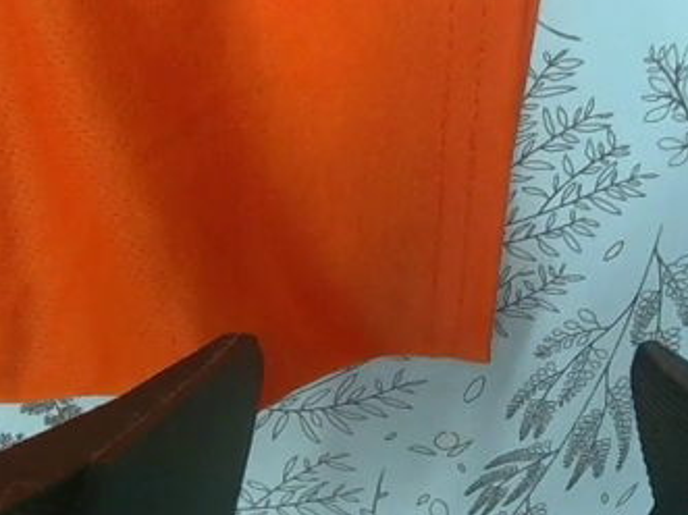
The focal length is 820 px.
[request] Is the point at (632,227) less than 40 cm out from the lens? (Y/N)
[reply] Y
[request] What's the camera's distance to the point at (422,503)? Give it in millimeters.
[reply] It's about 210 mm away.
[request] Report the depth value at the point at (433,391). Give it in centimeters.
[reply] Maybe 19 cm.
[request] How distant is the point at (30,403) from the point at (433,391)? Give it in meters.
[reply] 0.09 m
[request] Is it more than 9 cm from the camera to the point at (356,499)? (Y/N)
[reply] Y
